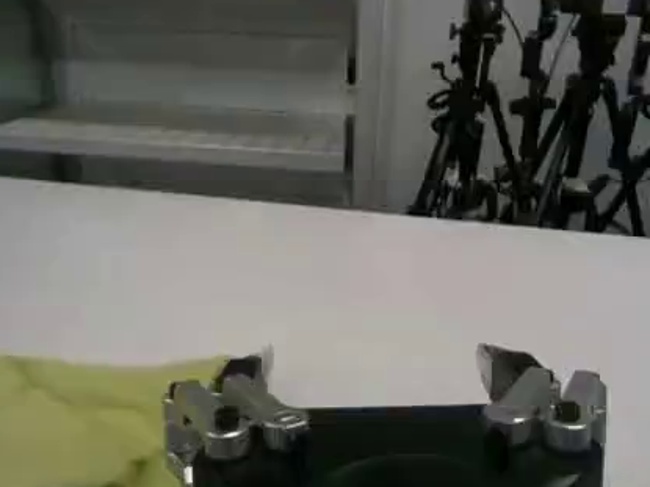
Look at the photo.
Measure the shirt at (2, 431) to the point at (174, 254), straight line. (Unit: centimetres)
approx 24.6 centimetres

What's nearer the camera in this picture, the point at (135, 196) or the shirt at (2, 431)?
the shirt at (2, 431)

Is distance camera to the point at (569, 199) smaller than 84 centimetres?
Nope.

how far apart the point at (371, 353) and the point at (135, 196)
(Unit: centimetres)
~42.6 centimetres

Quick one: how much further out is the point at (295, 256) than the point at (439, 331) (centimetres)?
It's 12.3 centimetres deeper.

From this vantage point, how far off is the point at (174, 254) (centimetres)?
It's 53.3 centimetres away.

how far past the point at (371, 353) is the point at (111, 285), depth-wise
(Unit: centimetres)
Roughly 9.1 centimetres.

